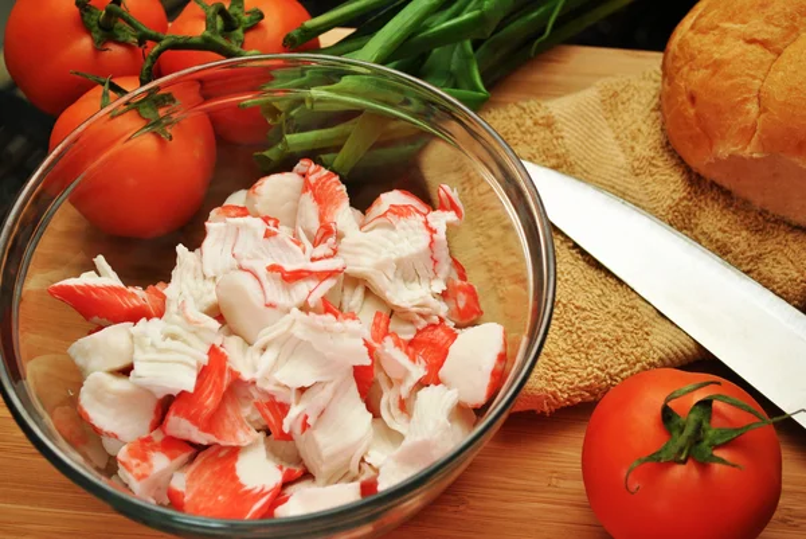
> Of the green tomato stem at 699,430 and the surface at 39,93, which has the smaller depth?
The green tomato stem at 699,430.
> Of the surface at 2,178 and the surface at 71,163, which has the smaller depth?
The surface at 71,163.
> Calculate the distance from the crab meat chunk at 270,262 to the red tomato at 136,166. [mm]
87 millimetres.
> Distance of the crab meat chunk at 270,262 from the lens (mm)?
498 millimetres.
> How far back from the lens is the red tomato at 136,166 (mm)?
550 millimetres.
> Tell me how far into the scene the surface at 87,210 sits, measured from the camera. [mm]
549 millimetres.
